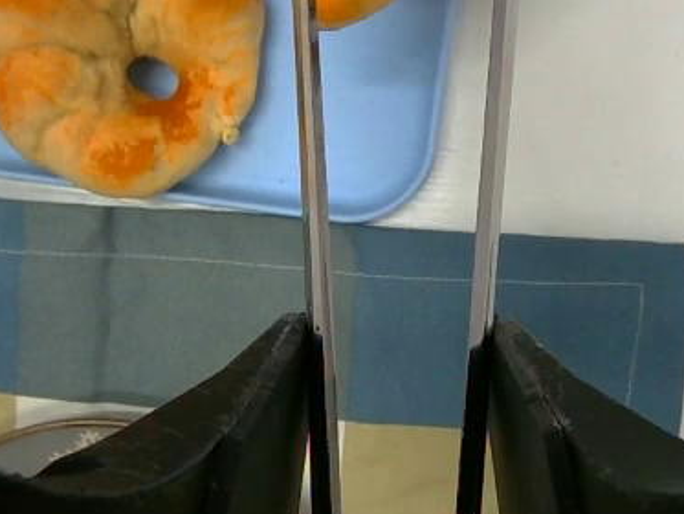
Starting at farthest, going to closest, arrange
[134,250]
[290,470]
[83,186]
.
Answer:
[134,250]
[83,186]
[290,470]

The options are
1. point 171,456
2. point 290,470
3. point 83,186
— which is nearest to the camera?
point 171,456

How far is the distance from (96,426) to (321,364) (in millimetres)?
184

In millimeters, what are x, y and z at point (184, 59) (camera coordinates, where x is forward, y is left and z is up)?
(281, 61, 76)

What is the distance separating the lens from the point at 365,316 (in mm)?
297

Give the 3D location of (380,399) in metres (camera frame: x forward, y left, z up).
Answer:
(0.297, -0.016, -0.058)

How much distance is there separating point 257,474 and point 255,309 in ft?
0.69

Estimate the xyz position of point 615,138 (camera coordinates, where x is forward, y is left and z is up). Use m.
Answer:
(0.289, -0.113, 0.049)

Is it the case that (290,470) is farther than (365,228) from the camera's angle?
No

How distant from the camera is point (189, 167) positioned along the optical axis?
11.13 inches

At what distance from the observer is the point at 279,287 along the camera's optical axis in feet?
0.98

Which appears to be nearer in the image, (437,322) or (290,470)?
(290,470)

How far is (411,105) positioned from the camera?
29.4cm

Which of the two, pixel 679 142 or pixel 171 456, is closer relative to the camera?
pixel 171 456

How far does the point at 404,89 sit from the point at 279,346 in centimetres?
19.2

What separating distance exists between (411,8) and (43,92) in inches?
5.71

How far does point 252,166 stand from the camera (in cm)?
30.1

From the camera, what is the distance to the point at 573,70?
0.29 metres

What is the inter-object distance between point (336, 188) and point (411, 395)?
9.0 cm

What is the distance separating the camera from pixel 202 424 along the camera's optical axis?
9.0cm

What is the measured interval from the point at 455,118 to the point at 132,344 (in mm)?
162

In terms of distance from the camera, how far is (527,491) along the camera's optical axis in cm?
8.8

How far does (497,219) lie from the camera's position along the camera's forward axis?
0.29 metres
